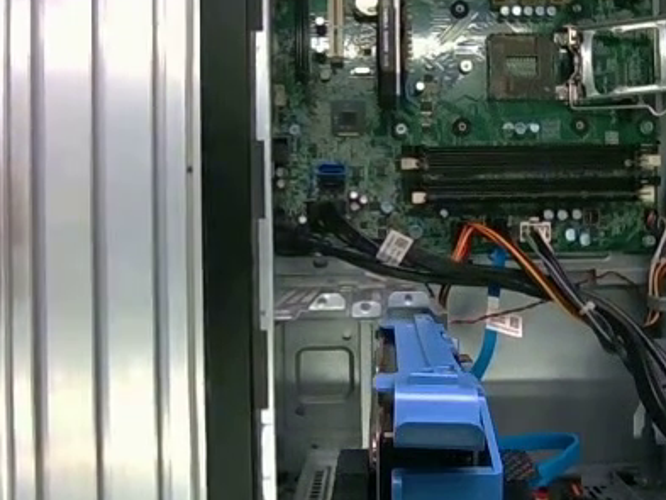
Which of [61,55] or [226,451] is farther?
[61,55]

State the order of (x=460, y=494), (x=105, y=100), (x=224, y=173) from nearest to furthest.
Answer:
(x=460, y=494) < (x=224, y=173) < (x=105, y=100)

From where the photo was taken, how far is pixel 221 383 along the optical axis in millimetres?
270

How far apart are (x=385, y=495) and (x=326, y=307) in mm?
150

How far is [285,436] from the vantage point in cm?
44.2

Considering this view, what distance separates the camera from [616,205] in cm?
41.3

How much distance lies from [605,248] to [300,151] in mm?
202

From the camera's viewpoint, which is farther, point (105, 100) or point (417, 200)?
point (105, 100)

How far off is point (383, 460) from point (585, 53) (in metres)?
0.352

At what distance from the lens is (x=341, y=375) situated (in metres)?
0.439

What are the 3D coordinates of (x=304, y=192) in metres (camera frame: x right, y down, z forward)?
(-0.017, -0.036, 0.421)

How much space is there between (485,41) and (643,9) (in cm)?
10.4

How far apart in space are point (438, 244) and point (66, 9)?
288mm

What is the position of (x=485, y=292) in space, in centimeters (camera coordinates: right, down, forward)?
(8.8, 2.4, 38.3)

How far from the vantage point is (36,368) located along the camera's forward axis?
45.6cm

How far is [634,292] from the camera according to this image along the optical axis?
42.1cm

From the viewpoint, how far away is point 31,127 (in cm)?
45.2

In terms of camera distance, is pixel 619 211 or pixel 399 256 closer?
pixel 399 256

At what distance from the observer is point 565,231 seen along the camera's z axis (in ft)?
1.349

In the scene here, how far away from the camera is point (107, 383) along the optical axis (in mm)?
454

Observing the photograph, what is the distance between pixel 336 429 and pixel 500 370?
11.4cm

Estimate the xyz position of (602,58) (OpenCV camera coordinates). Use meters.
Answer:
(0.171, -0.122, 0.411)

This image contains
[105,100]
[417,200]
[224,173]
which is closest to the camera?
[224,173]
